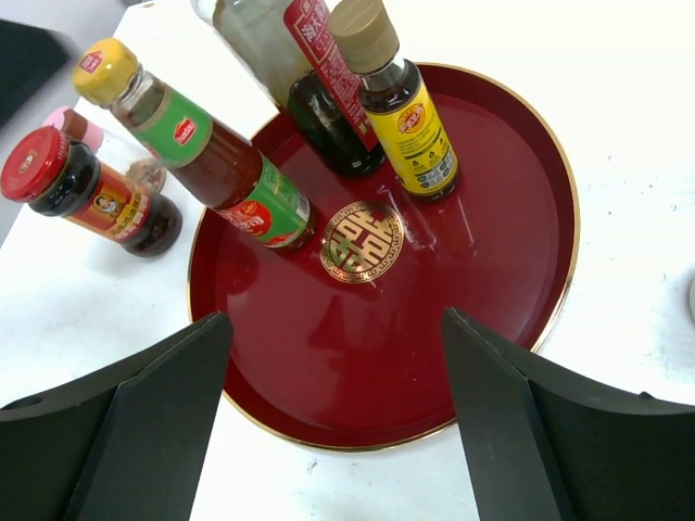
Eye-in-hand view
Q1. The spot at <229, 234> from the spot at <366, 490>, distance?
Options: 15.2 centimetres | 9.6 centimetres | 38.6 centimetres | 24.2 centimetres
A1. 24.2 centimetres

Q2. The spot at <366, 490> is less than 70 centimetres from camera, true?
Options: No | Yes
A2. Yes

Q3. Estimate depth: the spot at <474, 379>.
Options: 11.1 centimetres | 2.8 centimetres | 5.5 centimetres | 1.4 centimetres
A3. 11.1 centimetres

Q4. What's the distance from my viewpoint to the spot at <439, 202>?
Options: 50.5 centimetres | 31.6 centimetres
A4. 31.6 centimetres

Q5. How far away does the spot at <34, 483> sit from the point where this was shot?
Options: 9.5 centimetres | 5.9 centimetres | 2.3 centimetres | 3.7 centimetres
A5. 5.9 centimetres

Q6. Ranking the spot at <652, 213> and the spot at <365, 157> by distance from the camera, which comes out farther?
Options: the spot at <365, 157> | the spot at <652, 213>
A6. the spot at <365, 157>

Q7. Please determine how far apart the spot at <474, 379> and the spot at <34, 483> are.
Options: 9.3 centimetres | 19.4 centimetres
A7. 9.3 centimetres

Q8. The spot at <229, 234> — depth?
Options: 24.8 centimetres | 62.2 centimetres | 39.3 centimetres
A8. 39.3 centimetres

